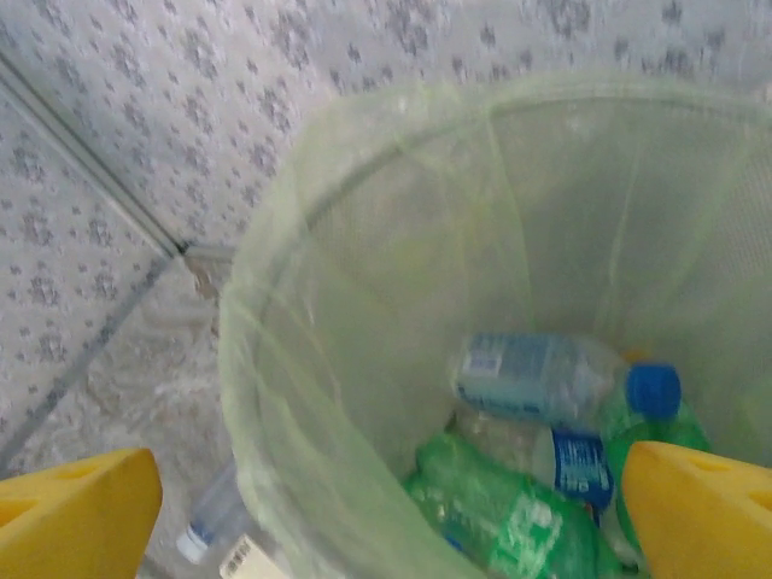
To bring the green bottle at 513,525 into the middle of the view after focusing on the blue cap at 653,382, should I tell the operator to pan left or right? Left.
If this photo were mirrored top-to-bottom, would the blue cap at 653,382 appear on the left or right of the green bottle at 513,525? Right.
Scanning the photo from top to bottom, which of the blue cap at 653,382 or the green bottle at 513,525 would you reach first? The blue cap.
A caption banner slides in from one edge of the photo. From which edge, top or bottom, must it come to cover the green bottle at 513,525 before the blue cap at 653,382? Bottom.
